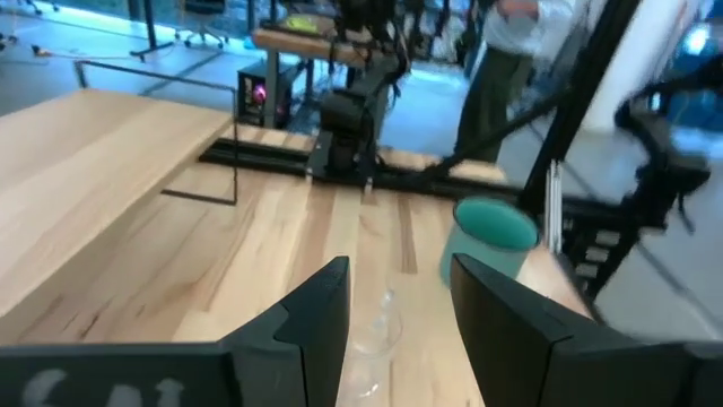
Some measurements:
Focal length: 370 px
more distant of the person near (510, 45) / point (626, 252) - the person near (510, 45)
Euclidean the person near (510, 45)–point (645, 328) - 1488 millimetres
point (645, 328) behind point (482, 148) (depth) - 1033 millimetres
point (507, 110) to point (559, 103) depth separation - 1429 millimetres
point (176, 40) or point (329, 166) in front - point (329, 166)
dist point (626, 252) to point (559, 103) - 356 millimetres
